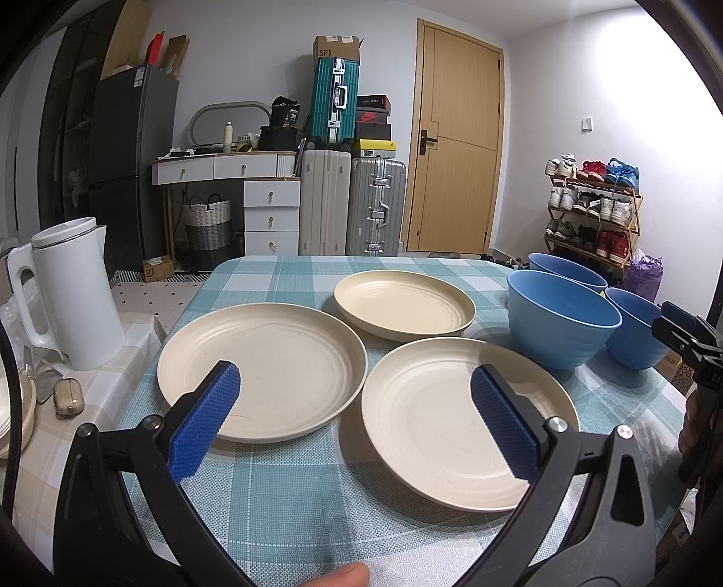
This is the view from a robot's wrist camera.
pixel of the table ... x=288, y=497
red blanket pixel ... red blanket not found
